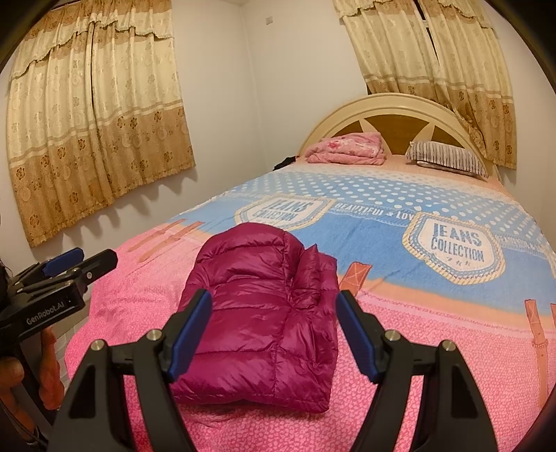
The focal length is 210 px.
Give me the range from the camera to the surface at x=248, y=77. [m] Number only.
1.87
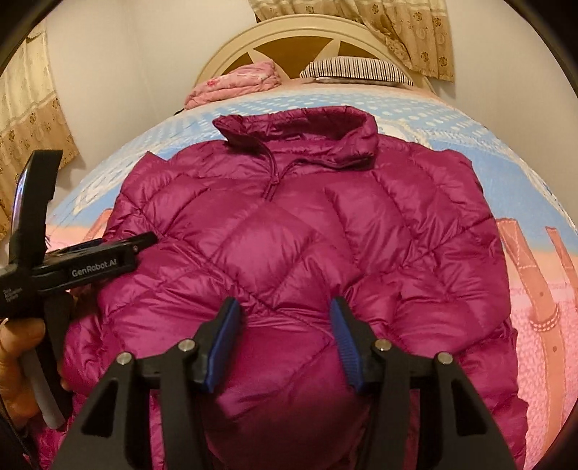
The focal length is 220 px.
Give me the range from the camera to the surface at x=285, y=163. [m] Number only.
0.25
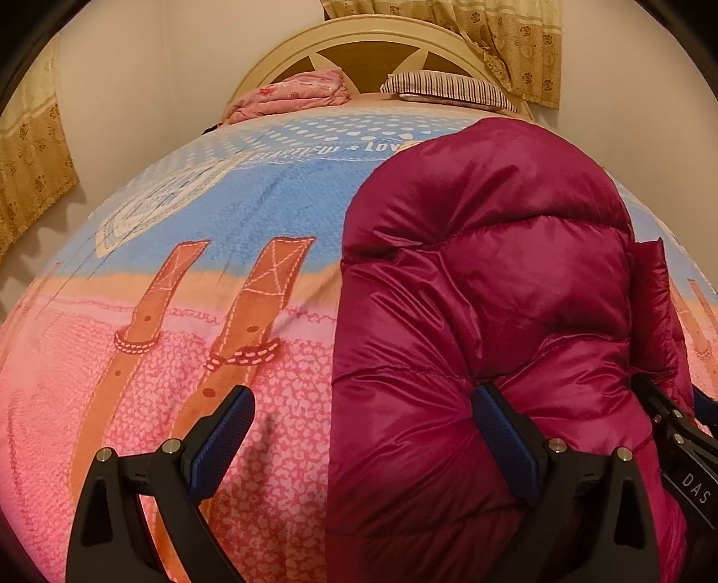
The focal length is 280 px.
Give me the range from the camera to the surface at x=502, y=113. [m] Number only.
0.91
